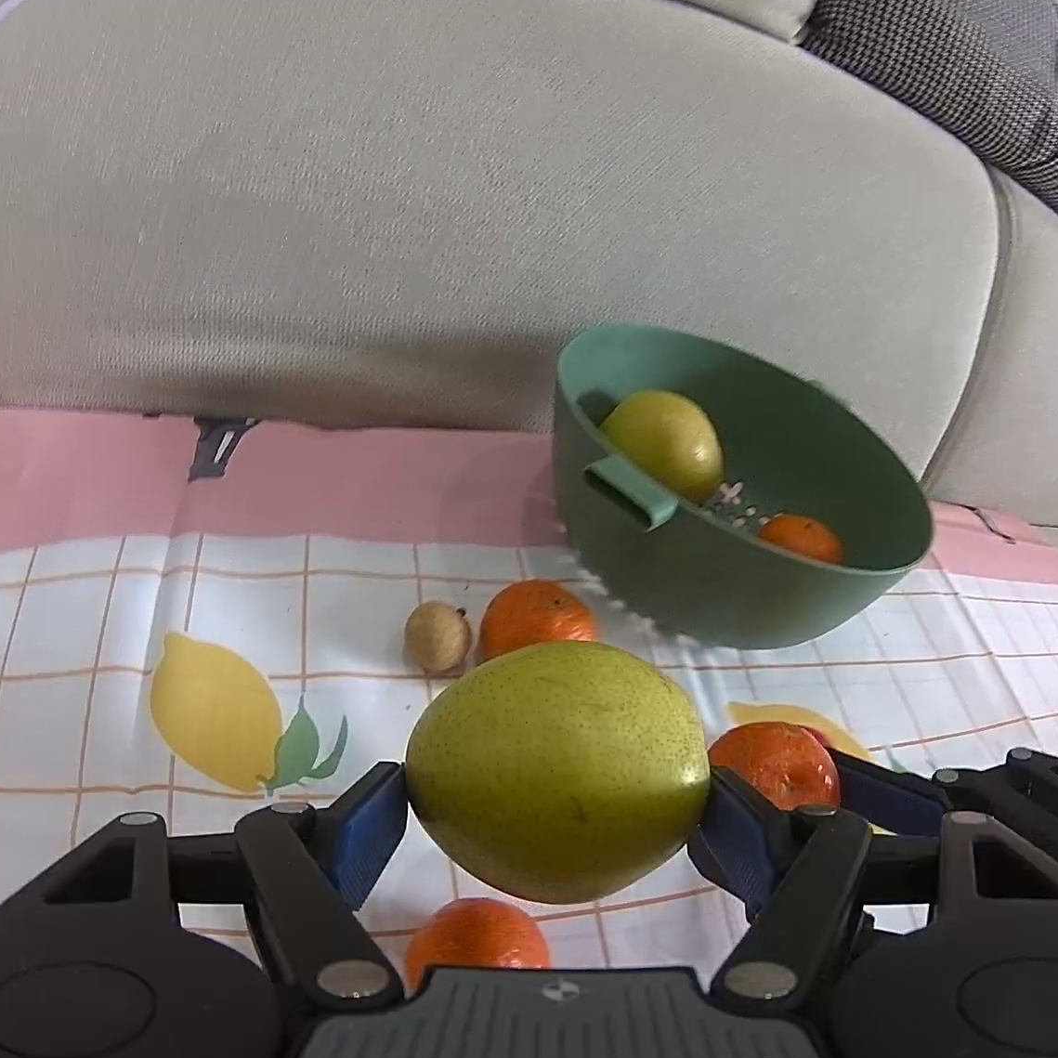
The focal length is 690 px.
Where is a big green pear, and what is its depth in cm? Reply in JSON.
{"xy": [556, 769], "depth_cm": 11.7}
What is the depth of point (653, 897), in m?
0.236
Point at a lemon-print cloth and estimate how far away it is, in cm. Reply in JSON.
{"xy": [45, 597], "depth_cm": 23.5}
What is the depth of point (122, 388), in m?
0.327
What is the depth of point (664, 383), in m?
0.372
